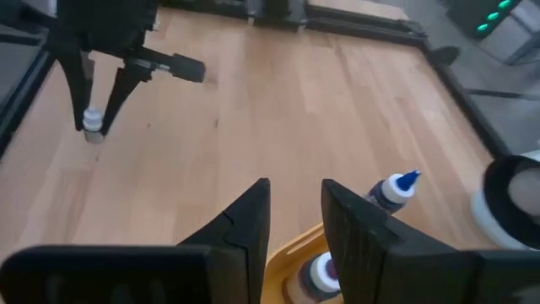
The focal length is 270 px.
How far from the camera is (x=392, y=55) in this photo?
61.5cm

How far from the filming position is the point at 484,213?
1.236 ft

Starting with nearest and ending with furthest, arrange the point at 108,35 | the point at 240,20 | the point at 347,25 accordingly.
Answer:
the point at 108,35 → the point at 240,20 → the point at 347,25

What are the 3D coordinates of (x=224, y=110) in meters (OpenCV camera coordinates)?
(-0.066, -0.061, 0.410)

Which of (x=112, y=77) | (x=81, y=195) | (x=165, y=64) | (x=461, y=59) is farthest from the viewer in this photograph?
(x=461, y=59)

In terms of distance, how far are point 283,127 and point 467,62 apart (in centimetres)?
281.4

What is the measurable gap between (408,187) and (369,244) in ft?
0.76

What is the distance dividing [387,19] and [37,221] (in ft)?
2.51

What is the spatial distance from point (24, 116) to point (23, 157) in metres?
0.07

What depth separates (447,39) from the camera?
2643mm

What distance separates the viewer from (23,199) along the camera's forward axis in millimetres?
280

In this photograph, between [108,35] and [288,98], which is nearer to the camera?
[108,35]

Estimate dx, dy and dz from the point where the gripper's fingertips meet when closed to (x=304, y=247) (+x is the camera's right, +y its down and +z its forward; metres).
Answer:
(0.022, 0.070, 0.144)

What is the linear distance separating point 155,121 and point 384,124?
1.196ft

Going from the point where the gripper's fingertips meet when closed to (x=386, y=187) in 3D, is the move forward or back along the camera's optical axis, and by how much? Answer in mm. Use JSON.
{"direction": "forward", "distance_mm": 171}

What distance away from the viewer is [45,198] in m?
0.28

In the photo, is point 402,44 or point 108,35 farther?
point 402,44

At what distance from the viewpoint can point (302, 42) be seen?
22.21 inches

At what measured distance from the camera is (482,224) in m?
0.38

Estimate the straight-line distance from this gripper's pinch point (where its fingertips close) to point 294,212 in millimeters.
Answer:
237

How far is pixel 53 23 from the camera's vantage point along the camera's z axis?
234 mm

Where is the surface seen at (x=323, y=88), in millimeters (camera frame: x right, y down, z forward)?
(97, -112, 491)

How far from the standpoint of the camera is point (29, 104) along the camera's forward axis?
351mm

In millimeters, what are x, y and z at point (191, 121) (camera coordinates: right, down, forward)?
(-109, -42, 385)

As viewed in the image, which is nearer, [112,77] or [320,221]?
[320,221]

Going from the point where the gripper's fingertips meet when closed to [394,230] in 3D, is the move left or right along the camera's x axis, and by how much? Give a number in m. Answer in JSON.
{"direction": "right", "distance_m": 0.021}

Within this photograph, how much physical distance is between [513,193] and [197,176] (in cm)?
38.0
